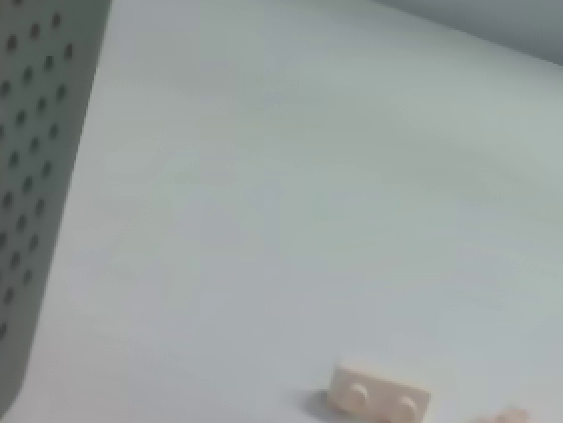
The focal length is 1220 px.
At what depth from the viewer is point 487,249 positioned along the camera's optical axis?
522 mm

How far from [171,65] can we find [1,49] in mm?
386

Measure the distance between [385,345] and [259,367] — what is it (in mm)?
54

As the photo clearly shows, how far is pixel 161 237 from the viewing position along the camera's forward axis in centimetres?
46.4

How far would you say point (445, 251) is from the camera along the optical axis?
1.676ft

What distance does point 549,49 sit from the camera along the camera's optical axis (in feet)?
2.68

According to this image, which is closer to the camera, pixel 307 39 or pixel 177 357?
pixel 177 357

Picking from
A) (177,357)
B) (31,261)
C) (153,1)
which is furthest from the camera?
(153,1)

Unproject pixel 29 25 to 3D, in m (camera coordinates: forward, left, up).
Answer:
(0.251, 0.052, 0.038)

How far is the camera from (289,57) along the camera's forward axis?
67.8 centimetres

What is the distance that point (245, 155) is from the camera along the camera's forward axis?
54.7 cm

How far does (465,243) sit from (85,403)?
0.21 meters

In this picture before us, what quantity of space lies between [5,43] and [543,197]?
38.9cm

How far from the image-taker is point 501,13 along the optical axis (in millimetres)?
814

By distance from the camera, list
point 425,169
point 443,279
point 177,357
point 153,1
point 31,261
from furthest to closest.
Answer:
1. point 153,1
2. point 425,169
3. point 443,279
4. point 177,357
5. point 31,261

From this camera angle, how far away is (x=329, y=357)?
417mm

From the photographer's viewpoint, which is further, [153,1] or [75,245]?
[153,1]

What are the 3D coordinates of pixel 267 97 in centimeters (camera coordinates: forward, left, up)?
(61.8, 0.7, 5.8)

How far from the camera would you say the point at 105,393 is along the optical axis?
370mm

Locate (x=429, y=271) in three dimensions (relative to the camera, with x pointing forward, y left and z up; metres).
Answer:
(0.491, -0.060, -0.024)

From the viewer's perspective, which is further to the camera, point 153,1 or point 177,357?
point 153,1

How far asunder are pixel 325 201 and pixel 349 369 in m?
0.15

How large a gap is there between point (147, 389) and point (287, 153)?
0.20 metres
